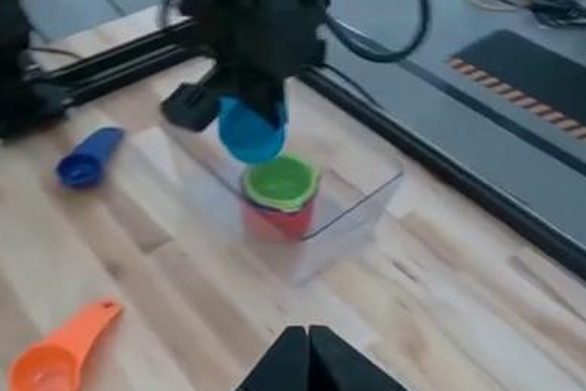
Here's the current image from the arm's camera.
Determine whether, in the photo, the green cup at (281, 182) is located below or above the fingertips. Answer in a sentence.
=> The green cup at (281, 182) appears above the fingertips in the photo.
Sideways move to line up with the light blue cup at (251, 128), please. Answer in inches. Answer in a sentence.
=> Measured sideways from the fingers, the position of the light blue cup at (251, 128) is 0.7 inches left.
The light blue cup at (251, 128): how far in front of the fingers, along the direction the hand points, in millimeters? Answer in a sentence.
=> In the pointing direction, the distance still to close between the jaws and the light blue cup at (251, 128) is 399 millimeters.
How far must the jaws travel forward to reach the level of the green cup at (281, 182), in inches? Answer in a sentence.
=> In the gripper's forward direction, the gap from the tips to the green cup at (281, 182) measures 16.9 inches.
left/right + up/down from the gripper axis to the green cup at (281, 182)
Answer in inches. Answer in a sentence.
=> It's 0.5 inches right and 1.8 inches down in the gripper's frame.
